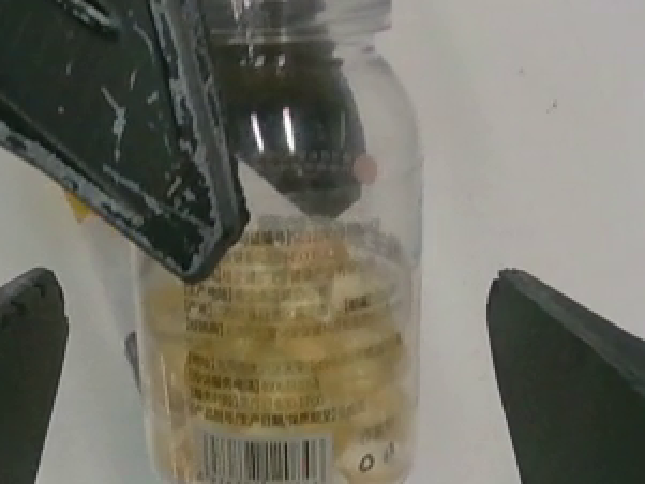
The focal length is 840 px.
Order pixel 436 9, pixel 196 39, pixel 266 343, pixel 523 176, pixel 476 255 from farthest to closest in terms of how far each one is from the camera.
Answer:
pixel 436 9
pixel 523 176
pixel 476 255
pixel 266 343
pixel 196 39

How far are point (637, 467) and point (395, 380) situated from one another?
5.9 cm

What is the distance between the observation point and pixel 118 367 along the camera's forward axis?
0.37 meters

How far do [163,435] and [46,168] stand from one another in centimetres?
5.5

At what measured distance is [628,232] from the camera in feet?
1.53

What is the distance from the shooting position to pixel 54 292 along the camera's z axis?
145 mm

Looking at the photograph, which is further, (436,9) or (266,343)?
(436,9)

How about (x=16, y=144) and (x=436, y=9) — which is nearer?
(x=16, y=144)

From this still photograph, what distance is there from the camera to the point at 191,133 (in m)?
0.11

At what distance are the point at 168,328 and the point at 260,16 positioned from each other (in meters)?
0.05

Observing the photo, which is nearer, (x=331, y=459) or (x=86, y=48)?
(x=86, y=48)

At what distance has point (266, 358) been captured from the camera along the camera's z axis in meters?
0.13

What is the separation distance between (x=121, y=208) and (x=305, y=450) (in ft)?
0.17

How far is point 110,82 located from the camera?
0.369ft

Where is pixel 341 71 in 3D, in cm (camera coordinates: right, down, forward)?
(0.3, -2.6, 12.8)

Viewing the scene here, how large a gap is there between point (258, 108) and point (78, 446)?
265mm

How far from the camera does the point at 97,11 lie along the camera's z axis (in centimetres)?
11.0

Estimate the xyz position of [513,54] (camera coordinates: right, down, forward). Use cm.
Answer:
(11.4, -11.3, 50.0)

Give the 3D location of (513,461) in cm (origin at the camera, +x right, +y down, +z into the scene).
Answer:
(8.8, 10.1, 39.6)

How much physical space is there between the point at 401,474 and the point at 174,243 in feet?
0.21

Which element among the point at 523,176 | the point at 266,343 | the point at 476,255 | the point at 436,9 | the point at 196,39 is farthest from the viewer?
the point at 436,9

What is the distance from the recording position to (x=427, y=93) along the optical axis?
0.47 metres

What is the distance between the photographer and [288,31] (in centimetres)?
12.2
